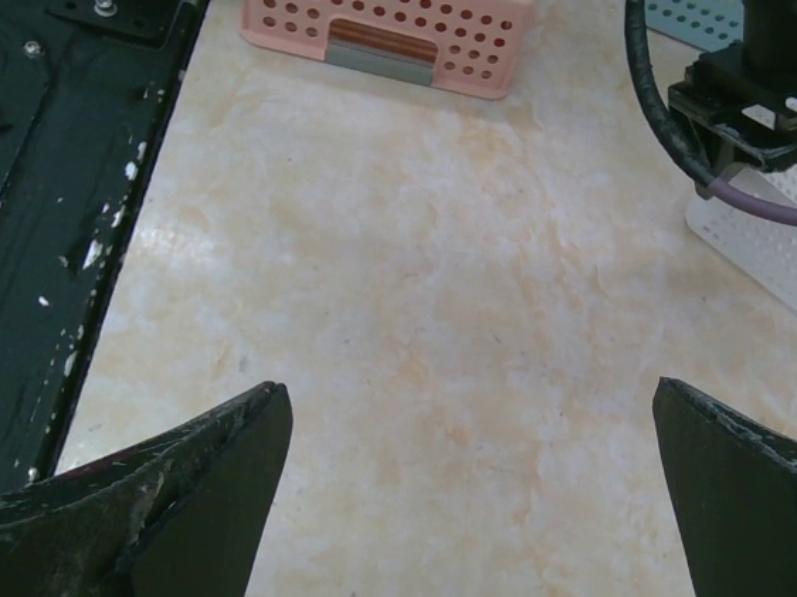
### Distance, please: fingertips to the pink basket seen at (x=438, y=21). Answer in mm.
It measures 362 mm.

